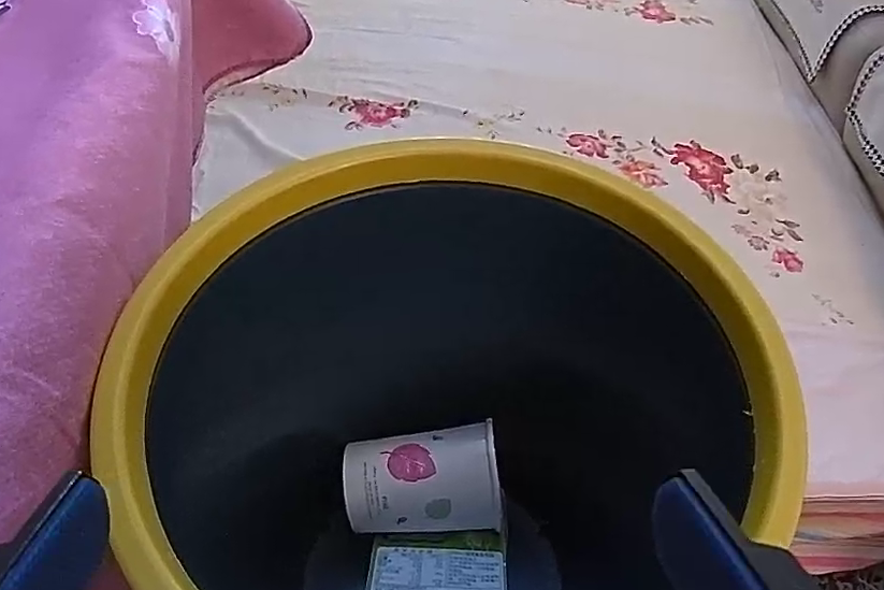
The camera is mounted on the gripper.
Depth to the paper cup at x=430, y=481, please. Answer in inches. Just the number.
12.9
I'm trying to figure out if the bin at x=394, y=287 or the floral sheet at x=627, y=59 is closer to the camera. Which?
bin
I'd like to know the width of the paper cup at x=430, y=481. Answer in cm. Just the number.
5.3
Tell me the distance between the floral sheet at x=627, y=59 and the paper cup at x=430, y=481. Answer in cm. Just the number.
124.4
